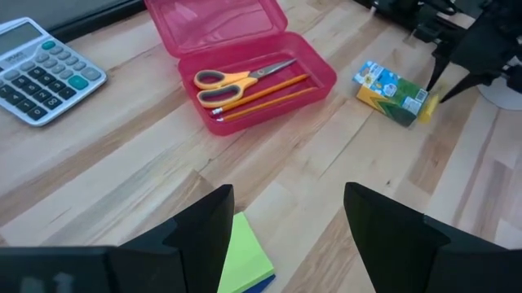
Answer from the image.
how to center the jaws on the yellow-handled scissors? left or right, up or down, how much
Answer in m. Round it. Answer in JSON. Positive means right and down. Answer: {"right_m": -0.06, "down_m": -0.01}
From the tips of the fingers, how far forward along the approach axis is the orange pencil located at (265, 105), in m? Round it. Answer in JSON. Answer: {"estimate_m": 0.30}
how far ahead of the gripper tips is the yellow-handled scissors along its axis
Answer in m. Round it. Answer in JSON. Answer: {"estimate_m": 0.33}
